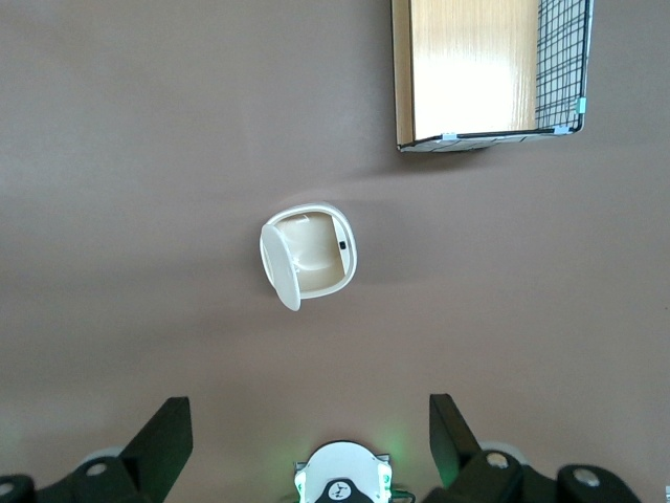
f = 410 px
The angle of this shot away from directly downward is 12 deg.
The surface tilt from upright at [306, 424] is 90 deg.
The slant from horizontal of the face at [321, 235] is 15 deg.
